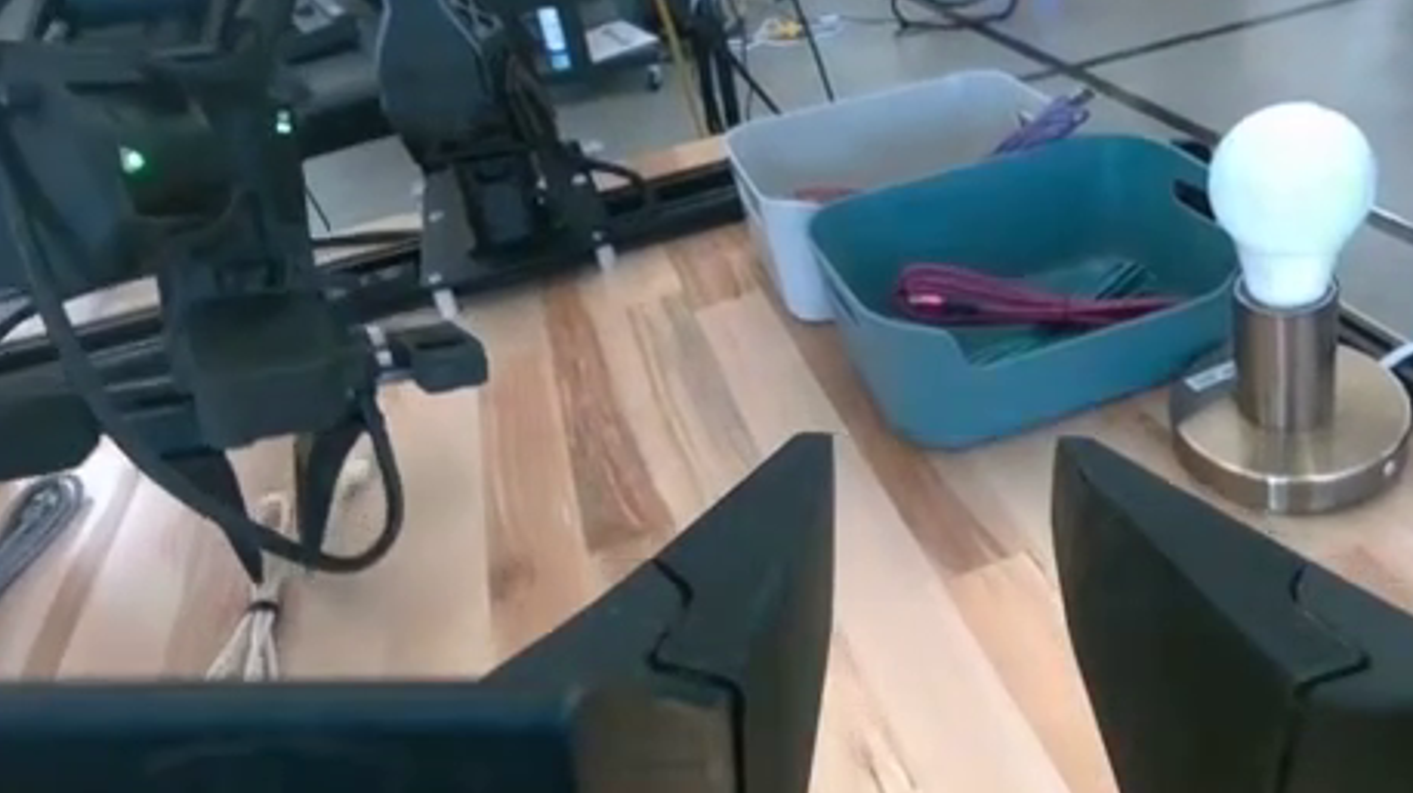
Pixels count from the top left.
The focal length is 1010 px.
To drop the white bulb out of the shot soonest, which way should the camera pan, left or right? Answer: Left.
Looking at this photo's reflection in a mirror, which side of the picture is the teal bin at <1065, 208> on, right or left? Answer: Left.
